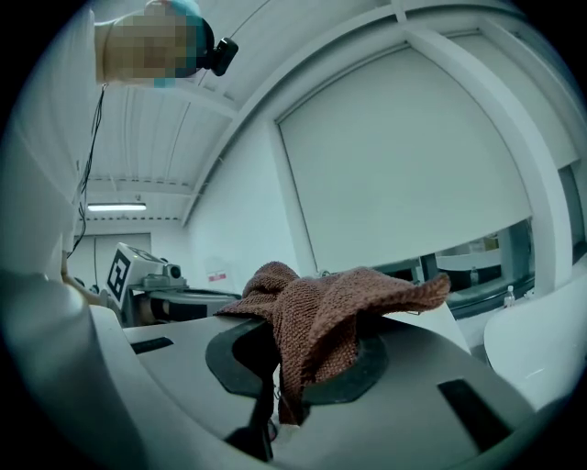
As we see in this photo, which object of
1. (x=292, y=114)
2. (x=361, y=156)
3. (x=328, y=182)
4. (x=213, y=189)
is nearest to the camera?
(x=361, y=156)

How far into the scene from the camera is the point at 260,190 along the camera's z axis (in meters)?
1.15

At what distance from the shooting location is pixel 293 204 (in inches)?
41.07

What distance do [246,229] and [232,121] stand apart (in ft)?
3.93

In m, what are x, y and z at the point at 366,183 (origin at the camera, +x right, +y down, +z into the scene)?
(0.431, -0.305, 0.780)

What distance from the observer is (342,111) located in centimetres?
82.1

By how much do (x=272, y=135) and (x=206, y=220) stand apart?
5.541 ft

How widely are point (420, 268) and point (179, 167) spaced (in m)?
3.38

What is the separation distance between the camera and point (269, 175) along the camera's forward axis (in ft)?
3.55

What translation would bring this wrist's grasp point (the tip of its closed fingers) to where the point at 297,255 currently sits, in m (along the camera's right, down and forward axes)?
(0.012, 0.108, 0.836)

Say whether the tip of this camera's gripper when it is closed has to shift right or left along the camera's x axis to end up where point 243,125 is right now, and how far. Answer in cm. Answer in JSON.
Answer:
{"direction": "left", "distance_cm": 62.6}

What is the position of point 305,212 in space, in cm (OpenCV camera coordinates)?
(6.9, -15.3, 106.1)

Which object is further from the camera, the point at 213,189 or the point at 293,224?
the point at 213,189

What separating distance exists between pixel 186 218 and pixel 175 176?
4.618 ft

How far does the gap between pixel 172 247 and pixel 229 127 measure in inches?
126.90

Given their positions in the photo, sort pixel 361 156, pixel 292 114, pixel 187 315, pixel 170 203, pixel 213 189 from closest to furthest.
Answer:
1. pixel 187 315
2. pixel 361 156
3. pixel 292 114
4. pixel 213 189
5. pixel 170 203

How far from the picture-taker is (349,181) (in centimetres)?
84.4

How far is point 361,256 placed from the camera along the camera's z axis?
0.81 metres

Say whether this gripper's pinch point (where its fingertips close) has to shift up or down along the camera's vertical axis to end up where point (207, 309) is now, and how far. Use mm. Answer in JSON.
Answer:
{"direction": "down", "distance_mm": 23}

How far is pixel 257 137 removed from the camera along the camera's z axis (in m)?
1.20

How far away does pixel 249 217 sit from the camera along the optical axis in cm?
124.9

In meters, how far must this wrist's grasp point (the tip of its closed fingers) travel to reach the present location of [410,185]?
0.88

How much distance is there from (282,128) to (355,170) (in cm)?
92.2

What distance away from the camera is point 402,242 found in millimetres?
663

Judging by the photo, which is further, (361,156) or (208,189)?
(208,189)

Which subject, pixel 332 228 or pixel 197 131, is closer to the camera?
pixel 332 228

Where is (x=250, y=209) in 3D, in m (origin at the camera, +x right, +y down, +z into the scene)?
(-0.427, -0.208, 1.233)
